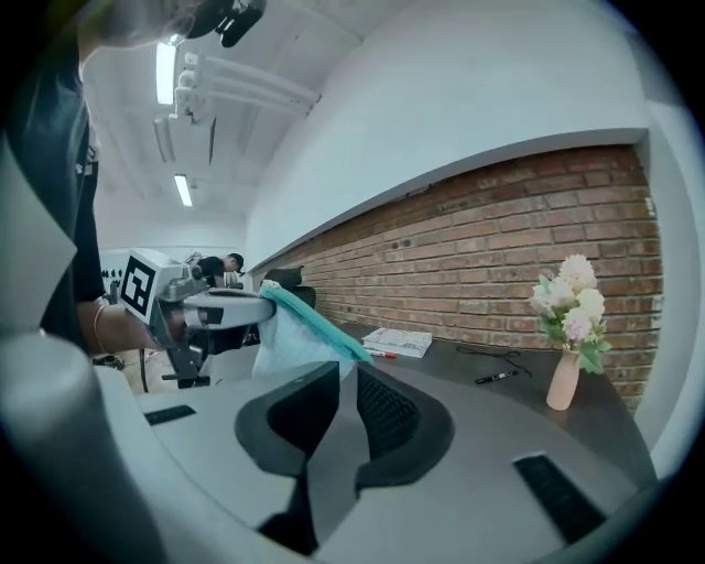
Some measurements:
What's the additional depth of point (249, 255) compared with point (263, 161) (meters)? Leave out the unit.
1.16
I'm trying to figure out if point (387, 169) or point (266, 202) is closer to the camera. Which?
point (387, 169)
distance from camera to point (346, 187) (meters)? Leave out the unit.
0.88
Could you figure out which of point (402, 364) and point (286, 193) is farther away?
point (286, 193)
